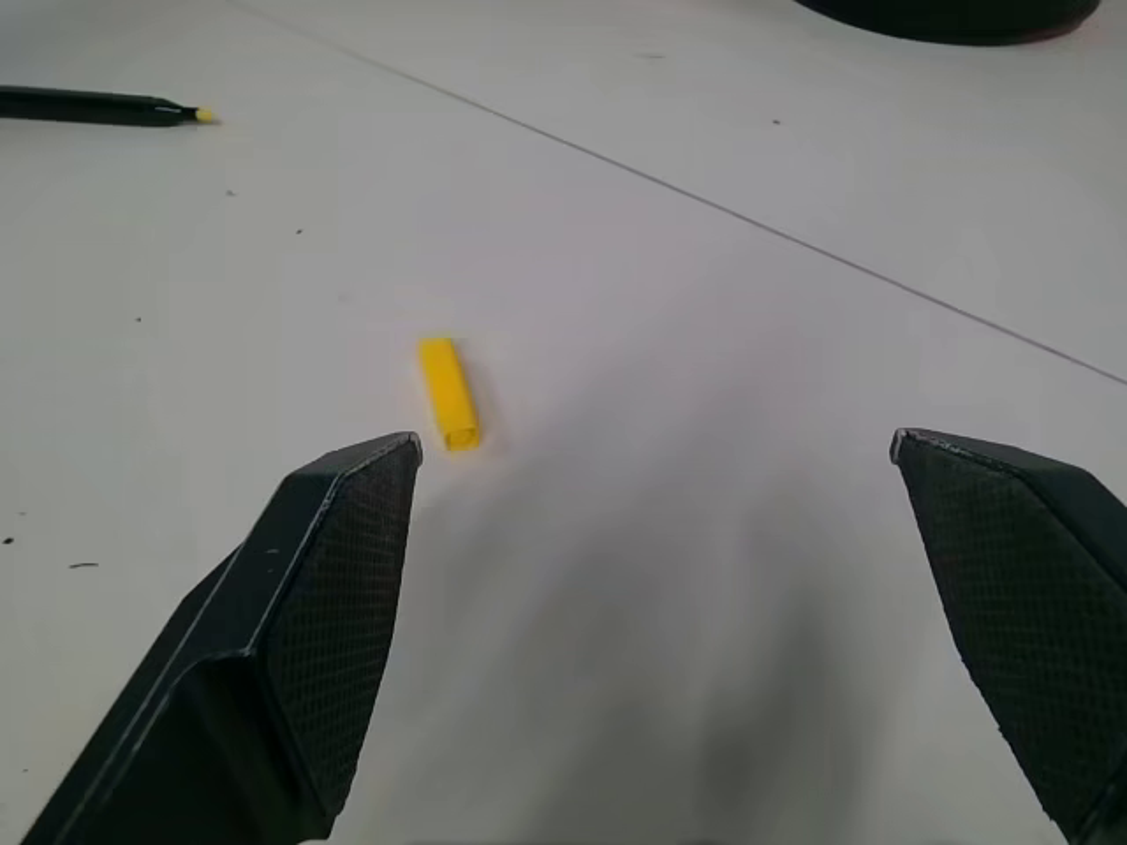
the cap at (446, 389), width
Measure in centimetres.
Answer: 1.1 centimetres.
